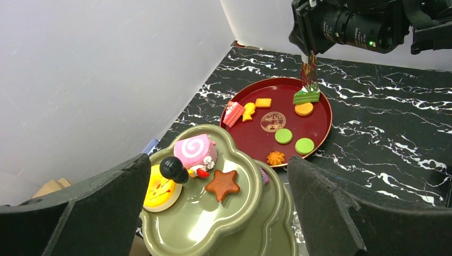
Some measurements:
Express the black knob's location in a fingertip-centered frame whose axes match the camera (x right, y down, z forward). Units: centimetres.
-5.6, 3.1, 12.9

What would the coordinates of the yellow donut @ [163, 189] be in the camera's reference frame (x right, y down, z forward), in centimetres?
-8.0, 8.1, 31.7

